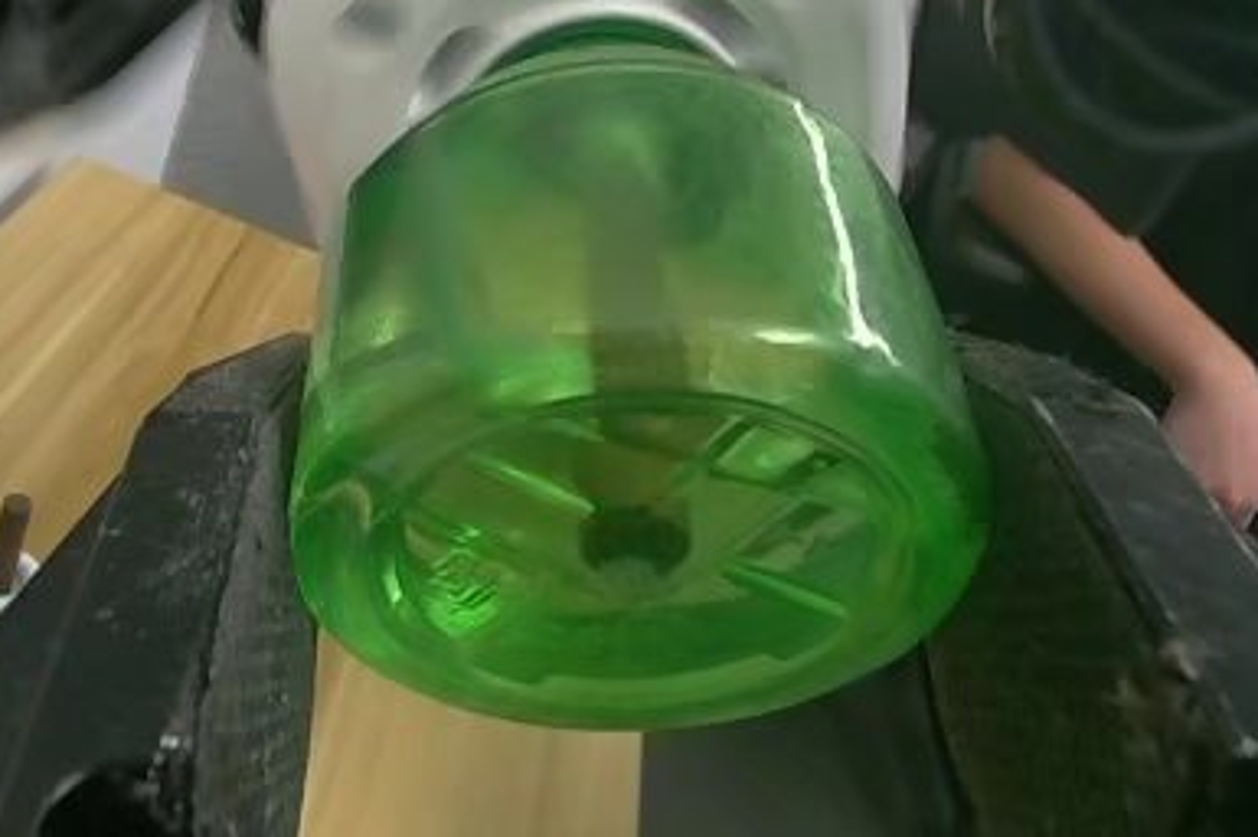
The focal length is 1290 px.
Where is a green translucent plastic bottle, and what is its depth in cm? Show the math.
Location: (642, 472)
Edges: (316, 365), (962, 401)
Size in the image = √((962 - 316)² + (401 - 365)²) = 647 px
Physical size ≈ 3.8 cm
Depth = focal length × physical size / size in the image = 1290 × 3.8 / 647 = 7.6 cm
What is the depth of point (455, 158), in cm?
8.4
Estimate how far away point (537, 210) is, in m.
0.078
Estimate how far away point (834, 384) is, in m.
0.070
